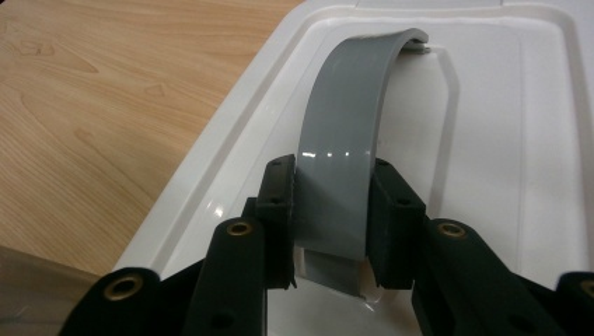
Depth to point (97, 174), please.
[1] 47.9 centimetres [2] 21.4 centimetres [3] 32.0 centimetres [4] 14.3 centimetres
[2]

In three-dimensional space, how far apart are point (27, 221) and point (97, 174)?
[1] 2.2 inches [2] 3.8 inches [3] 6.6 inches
[1]

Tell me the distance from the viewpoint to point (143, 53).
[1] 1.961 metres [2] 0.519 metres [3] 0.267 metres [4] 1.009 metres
[3]

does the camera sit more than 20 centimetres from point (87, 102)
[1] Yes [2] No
[1]

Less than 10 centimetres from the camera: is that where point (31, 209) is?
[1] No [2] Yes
[1]

